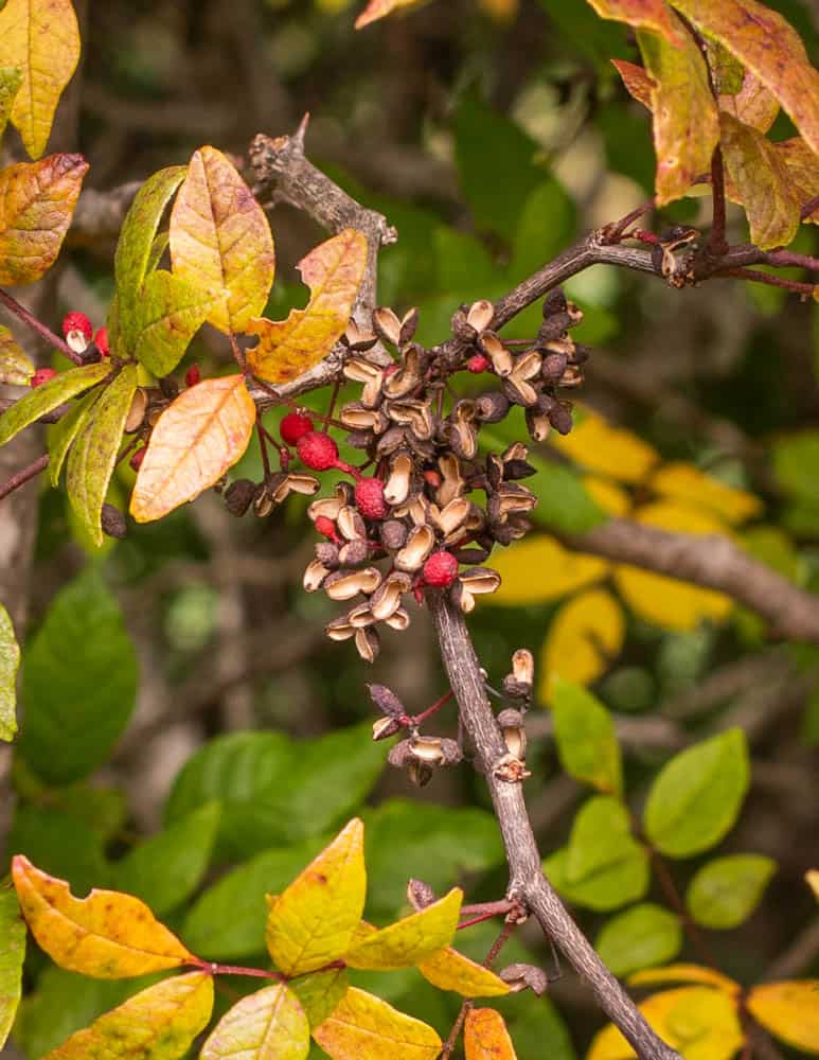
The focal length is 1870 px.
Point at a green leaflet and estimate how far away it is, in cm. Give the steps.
Location: (100, 451)
Endpoints: (81, 520), (125, 366)
Apparent span = √((125 - 81)² + (520 - 366)²) = 160 px
Actual span ≈ 3.6 cm
Distance = focal length · actual span / apparent span = 1870 · 3.6 / 160 = 42.1 cm
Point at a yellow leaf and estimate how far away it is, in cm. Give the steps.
Location: (679, 110)
Endpoints: (669, 13), (683, 193)
Apparent span = √((683 - 669)² + (193 - 13)²) = 181 px
Actual span ≈ 3.9 cm
Distance = focal length · actual span / apparent span = 1870 · 3.9 / 181 = 40.3 cm
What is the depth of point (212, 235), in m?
0.432
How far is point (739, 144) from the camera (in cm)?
43.3
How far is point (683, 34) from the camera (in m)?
0.403
